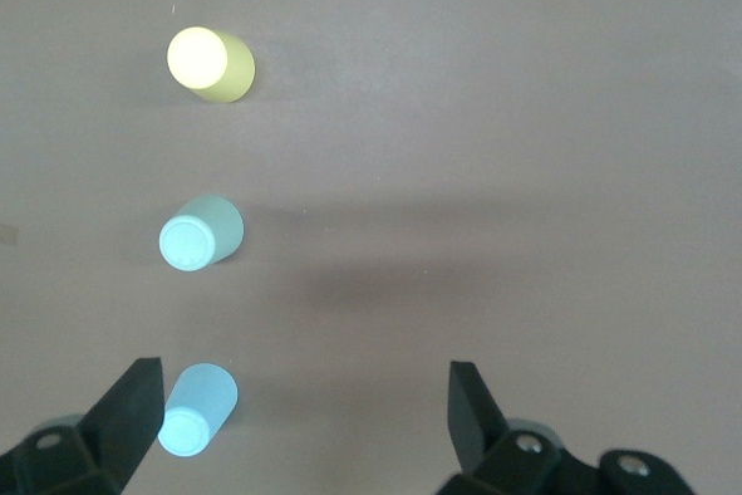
Estimate the left/right move needed to align the gripper with the light blue cup @ 205,231.
A. 12.0 cm left
B. 12.0 cm right
Answer: A
If the end effector travels 70 cm straight along where it's pointed, does it stop short of the light blue cup @ 205,231?
A. No
B. Yes
Answer: A
